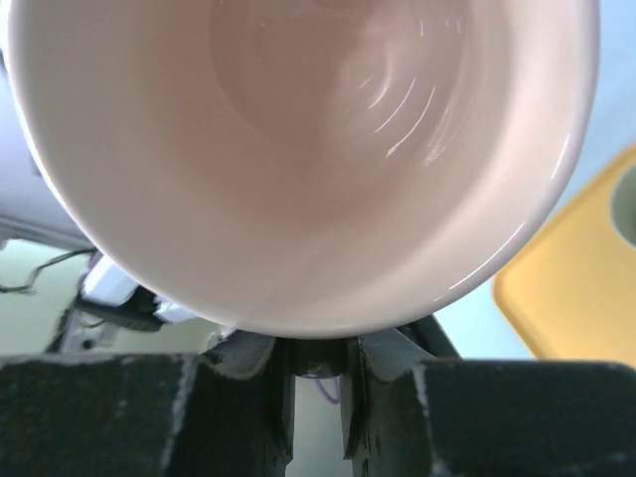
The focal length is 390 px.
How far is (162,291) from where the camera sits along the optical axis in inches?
3.04

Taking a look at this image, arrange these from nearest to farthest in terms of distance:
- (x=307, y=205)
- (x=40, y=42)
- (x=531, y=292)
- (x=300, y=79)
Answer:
(x=40, y=42) < (x=307, y=205) < (x=300, y=79) < (x=531, y=292)

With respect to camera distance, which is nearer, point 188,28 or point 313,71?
point 188,28

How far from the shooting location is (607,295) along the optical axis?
0.35 m

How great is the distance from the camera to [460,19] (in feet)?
0.33

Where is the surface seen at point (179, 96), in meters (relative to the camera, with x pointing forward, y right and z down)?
(0.109, -0.040, -0.041)

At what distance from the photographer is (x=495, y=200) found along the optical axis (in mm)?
83

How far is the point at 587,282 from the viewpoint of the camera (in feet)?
1.20

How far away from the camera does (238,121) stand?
0.428ft

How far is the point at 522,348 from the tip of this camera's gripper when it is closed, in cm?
34.1

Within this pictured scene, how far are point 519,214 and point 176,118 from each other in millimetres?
89

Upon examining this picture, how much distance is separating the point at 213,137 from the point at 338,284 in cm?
6.2

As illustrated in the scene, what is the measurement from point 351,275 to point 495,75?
2.19 inches

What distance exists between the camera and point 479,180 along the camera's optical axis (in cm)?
8.8

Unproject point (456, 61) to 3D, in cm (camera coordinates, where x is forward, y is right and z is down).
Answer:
(10.3, 3.6, -4.8)

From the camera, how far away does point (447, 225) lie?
9.0cm

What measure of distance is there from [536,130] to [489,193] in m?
0.02

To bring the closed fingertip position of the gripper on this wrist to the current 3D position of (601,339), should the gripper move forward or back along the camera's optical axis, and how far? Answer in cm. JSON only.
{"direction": "forward", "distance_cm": 19.3}

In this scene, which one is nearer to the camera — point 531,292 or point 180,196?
point 180,196

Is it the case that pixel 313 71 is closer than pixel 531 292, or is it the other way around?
pixel 313 71

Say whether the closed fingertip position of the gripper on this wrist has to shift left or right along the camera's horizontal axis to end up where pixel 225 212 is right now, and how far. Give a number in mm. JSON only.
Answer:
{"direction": "left", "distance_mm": 24}

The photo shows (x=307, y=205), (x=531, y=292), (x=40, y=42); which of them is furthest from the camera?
(x=531, y=292)

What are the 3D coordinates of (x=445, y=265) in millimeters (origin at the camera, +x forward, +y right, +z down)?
(85, 27, 5)

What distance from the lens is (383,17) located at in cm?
12.3

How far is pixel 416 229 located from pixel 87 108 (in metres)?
0.08

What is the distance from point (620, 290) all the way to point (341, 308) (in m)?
0.37

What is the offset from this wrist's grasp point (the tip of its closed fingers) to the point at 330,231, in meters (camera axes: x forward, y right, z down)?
(-0.045, 0.003, -0.020)
